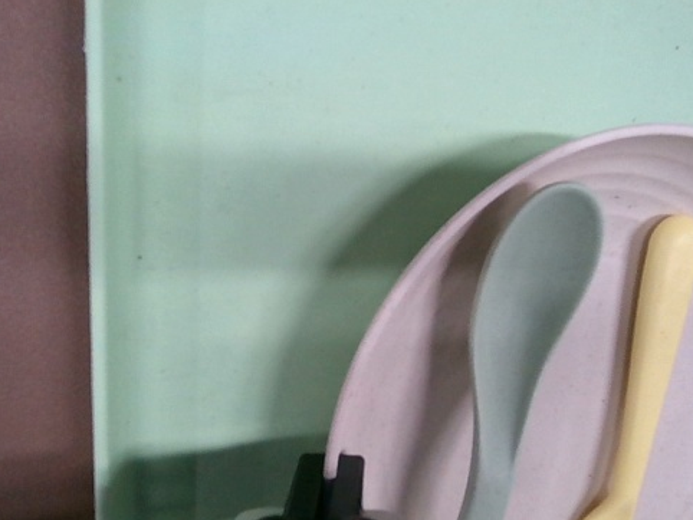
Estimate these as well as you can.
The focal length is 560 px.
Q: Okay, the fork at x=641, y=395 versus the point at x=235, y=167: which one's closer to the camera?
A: the point at x=235, y=167
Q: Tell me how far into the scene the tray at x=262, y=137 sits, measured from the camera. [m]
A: ~0.143 m
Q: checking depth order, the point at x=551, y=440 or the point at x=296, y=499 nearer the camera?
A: the point at x=296, y=499
